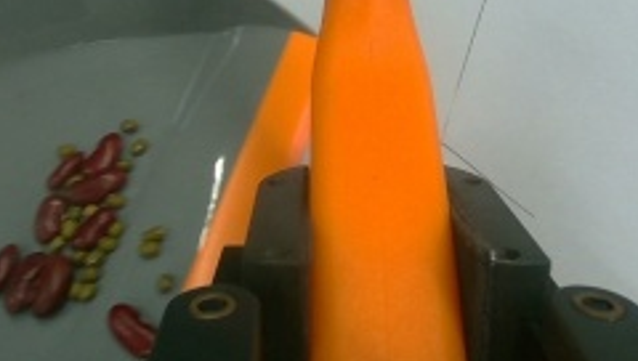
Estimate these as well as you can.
[request] What's the distance from my viewpoint to the beans @ [67, 234]? Use a full sentence.
[reply] The camera depth at the beans @ [67, 234] is 0.168 m.
[request] Compute the depth of the spot at pixel [386, 245] in camera coordinates. Use a full sentence.
[reply] The camera depth at the spot at pixel [386, 245] is 0.086 m.
[request] Depth reading at the spot at pixel [362, 211]? Use a full sentence.
[reply] The distance from the camera to the spot at pixel [362, 211] comes out to 0.089 m.
[request] Looking at this photo, what's the depth of the spot at pixel [147, 123]? Use a full sentence.
[reply] The distance from the camera to the spot at pixel [147, 123] is 0.188 m.
[request] Camera distance of the spot at pixel [190, 14]? Use a full sentence.
[reply] The camera is separated from the spot at pixel [190, 14] by 0.207 m.
[request] is the spot at pixel [195, 80] further away than 0.32 m from cam
[reply] Nope.
